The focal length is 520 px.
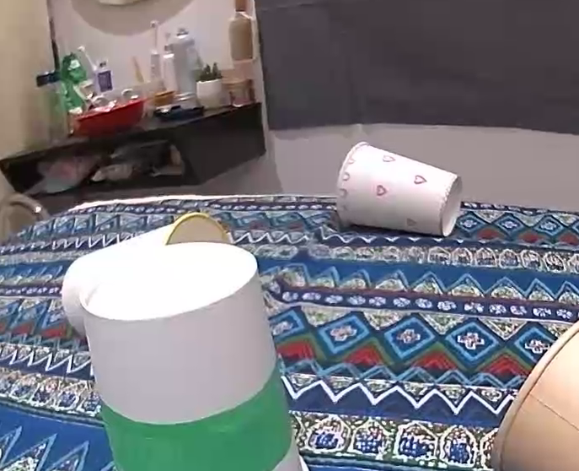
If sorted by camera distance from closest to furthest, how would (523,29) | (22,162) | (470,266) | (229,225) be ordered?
(470,266) < (229,225) < (523,29) < (22,162)

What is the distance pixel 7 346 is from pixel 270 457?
255 millimetres

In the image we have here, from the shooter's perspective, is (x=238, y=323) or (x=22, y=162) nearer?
(x=238, y=323)

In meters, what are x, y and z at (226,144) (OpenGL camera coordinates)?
(-0.140, 0.203, -1.137)

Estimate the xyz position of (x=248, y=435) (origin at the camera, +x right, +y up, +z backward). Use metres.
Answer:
(-0.012, -0.055, -0.137)

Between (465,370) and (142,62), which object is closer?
(465,370)

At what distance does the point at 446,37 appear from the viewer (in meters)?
1.006

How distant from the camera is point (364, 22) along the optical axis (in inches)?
42.13

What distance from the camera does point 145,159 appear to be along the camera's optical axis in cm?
114.7

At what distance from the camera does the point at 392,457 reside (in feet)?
0.606

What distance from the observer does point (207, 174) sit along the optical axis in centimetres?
108.1

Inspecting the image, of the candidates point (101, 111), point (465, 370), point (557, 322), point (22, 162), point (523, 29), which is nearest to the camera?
point (465, 370)

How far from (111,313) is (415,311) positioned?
21.0 centimetres

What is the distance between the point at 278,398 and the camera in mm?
151

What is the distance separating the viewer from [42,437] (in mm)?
219

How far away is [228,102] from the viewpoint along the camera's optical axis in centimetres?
123.1

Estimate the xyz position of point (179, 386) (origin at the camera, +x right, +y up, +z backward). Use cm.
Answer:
(-2.9, -3.8, -12.8)

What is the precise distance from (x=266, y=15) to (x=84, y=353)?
41.43 inches

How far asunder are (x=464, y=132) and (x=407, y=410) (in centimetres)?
95.5

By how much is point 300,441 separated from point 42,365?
0.179 m

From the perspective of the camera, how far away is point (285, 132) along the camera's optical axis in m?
1.236

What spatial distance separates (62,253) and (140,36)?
0.991 metres
